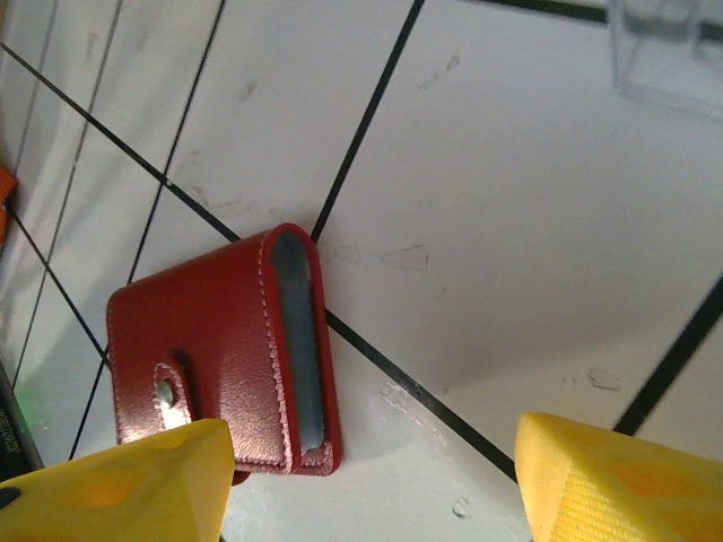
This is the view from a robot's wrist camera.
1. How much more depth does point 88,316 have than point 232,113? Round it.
0.07 meters
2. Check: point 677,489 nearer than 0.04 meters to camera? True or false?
False
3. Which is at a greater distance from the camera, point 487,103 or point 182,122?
Point 182,122
